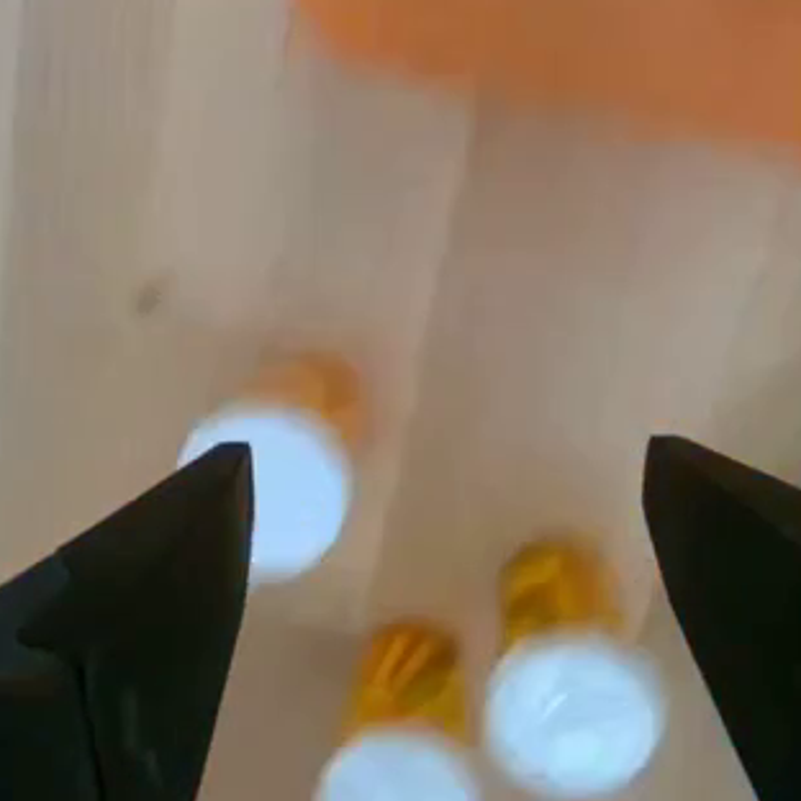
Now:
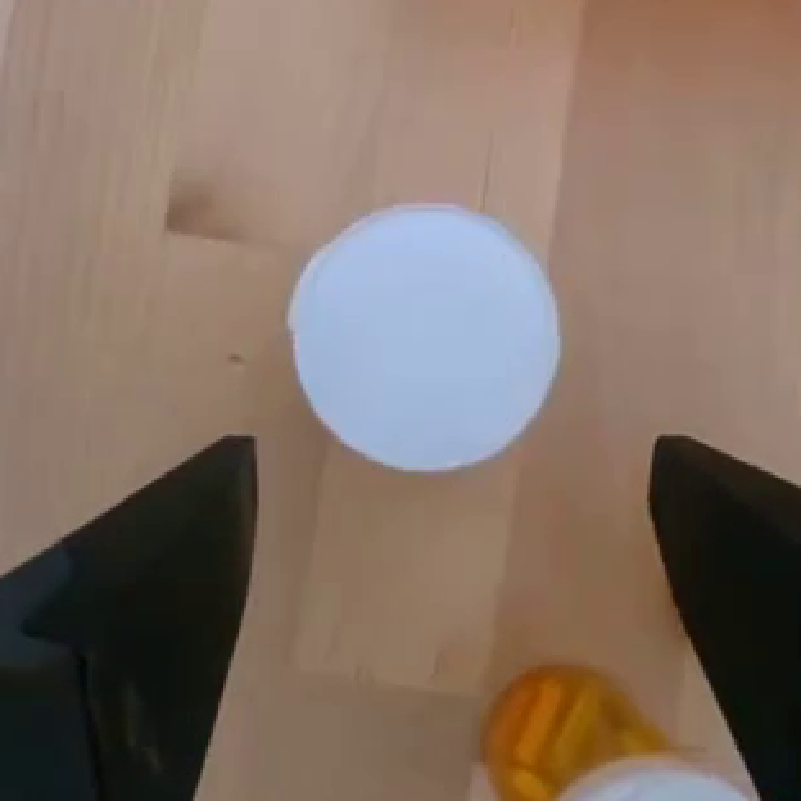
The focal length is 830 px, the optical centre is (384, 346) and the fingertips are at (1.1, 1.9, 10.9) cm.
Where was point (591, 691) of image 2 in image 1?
[429, 644]
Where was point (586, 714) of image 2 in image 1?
[426, 649]
